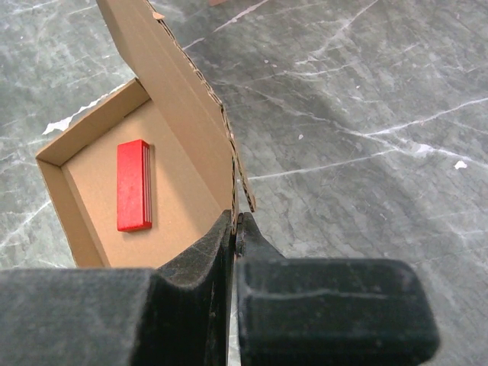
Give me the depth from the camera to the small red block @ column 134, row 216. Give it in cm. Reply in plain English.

The small red block @ column 134, row 216 sits 27.4 cm from the camera.

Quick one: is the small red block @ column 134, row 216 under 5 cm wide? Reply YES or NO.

YES.

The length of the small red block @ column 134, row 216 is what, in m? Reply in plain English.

Judging from the image, the small red block @ column 134, row 216 is about 0.086 m long.

